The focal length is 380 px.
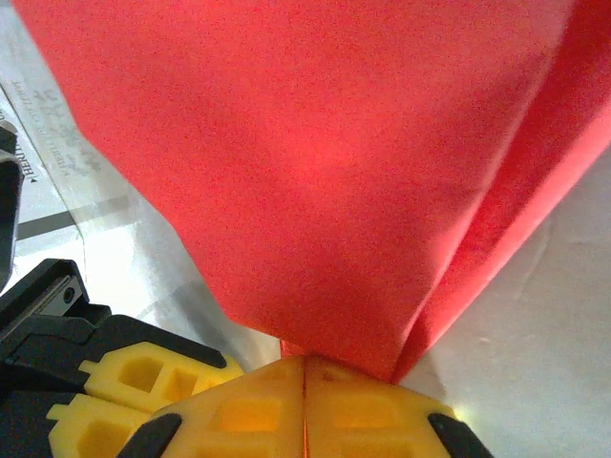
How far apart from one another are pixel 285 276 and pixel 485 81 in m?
0.054

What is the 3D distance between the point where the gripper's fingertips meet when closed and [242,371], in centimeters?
3.5

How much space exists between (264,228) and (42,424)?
71 mm

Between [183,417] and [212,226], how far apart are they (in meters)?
0.044

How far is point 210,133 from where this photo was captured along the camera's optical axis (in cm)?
8.2

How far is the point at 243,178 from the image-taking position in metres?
0.080

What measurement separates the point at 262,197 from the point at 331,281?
2.3 centimetres

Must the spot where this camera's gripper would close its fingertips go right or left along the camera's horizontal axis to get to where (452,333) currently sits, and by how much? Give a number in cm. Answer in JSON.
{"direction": "right", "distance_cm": 2.3}

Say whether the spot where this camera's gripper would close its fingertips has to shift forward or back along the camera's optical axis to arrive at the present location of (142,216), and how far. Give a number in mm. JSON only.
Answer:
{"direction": "forward", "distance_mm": 54}

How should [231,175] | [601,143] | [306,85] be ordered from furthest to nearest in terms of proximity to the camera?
[231,175]
[306,85]
[601,143]

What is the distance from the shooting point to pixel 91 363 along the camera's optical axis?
102mm

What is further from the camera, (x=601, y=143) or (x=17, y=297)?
(x=17, y=297)

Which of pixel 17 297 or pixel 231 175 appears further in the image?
pixel 17 297

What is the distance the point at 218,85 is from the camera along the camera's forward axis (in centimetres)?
7.5

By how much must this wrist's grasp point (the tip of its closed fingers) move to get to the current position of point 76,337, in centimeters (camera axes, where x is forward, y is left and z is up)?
(1.2, 6.6, 0.6)

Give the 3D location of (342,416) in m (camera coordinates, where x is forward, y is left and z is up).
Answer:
(0.069, -0.007, -0.034)

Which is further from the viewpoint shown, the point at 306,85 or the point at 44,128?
the point at 44,128

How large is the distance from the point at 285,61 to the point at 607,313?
57 mm

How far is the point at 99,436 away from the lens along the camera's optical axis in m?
0.091

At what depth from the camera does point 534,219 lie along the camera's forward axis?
0.148ft

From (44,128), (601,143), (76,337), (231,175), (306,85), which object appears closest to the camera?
(601,143)

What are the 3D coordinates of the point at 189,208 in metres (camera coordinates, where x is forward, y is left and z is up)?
(0.095, 0.029, 0.006)

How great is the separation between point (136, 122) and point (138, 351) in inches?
2.56

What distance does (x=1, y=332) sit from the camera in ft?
0.364

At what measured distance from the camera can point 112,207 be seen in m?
0.175

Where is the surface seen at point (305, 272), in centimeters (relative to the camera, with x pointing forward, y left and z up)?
(7.9, 0.0, -0.8)

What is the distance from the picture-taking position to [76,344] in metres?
0.105
